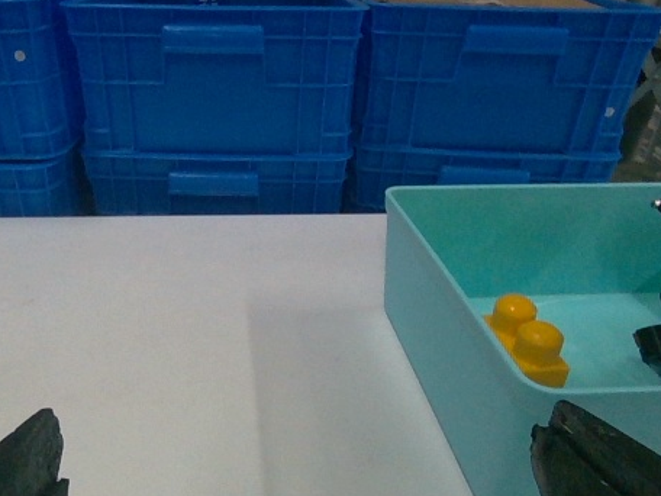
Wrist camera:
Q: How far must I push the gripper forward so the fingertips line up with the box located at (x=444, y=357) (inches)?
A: 7.7
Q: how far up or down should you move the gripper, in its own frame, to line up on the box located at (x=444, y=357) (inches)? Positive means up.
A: -5.5
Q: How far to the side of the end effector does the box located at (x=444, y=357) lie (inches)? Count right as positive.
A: +4.1
